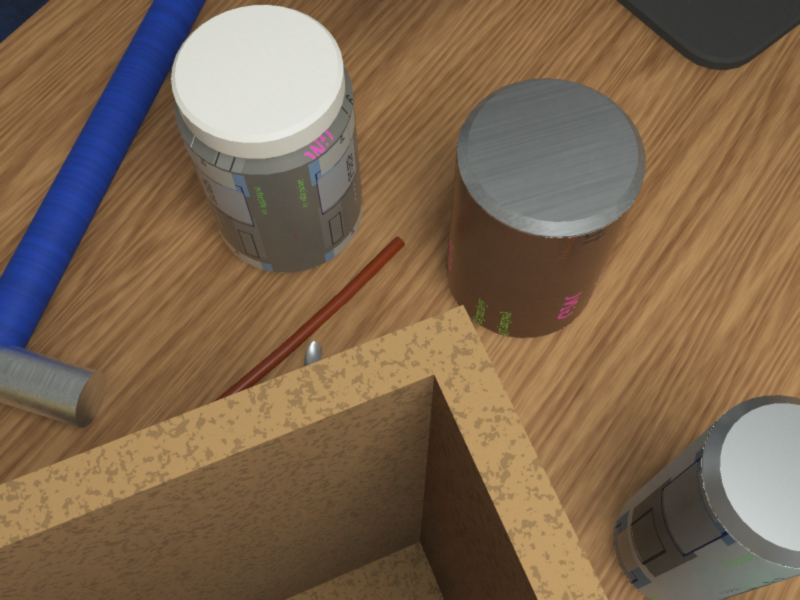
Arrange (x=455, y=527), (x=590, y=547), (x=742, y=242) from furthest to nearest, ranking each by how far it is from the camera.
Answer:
(x=742, y=242)
(x=590, y=547)
(x=455, y=527)

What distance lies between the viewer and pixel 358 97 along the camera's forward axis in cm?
48.6

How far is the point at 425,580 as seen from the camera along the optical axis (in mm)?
377

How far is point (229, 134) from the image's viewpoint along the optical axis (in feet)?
1.11

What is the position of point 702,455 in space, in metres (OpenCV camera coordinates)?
(0.093, 0.048, 0.271)

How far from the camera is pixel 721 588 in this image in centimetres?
30.7

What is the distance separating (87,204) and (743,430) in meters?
0.32

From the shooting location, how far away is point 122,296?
43.7 cm

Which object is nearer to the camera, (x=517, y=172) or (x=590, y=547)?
(x=517, y=172)

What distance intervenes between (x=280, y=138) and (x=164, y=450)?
0.18 meters

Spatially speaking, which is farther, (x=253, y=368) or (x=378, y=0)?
(x=378, y=0)

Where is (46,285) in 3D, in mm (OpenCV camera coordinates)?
(-169, -7, 420)

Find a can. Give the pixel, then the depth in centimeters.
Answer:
(539,203), 33.0 centimeters

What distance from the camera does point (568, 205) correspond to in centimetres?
33.0

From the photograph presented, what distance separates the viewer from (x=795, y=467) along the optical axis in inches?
10.39

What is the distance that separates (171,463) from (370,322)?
25.5cm

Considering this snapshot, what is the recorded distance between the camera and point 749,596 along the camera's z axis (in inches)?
14.80

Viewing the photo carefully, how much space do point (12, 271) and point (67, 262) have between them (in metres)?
0.03
